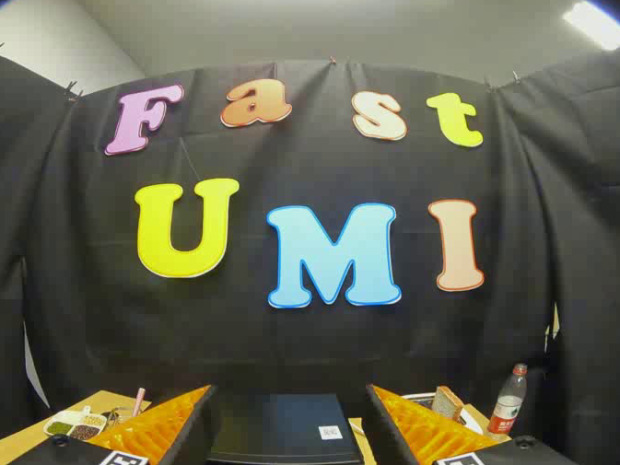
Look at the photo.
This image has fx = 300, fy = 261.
What's the as-the-crow-flies distance from the red label at (x=508, y=401) to the spot at (x=351, y=329)? -> 46.8 centimeters
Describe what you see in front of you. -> My two orange gripper fingers reach toward a table with a dark flat object, a tray of small items and a bottle, in front of a black curtain with large letters reading 'Fast UMI'.
How big is the depth gap between the spot at (x=281, y=188) and the red label at (x=508, y=401)? -> 36.3 centimeters
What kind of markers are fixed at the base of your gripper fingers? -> Black-and-white square tags
Is it the spot at (x=351, y=329) or the spot at (x=213, y=108) that's farther from the camera? -> the spot at (x=213, y=108)
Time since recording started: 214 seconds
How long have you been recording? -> I have been recording for 214 seconds.
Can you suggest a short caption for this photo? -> Colorful cutout letters brighten a dark backdrop above a robot's workspace.
